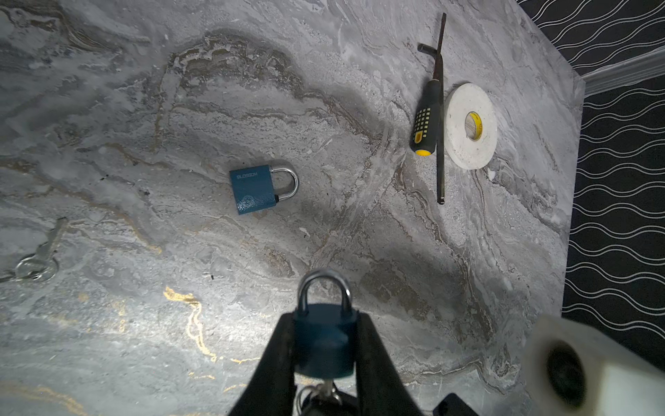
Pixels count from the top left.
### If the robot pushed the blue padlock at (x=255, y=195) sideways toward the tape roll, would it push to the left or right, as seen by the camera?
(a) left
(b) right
b

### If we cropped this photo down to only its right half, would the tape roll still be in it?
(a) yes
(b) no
a

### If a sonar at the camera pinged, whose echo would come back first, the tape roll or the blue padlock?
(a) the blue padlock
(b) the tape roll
a

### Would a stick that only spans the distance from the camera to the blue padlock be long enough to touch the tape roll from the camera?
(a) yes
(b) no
b

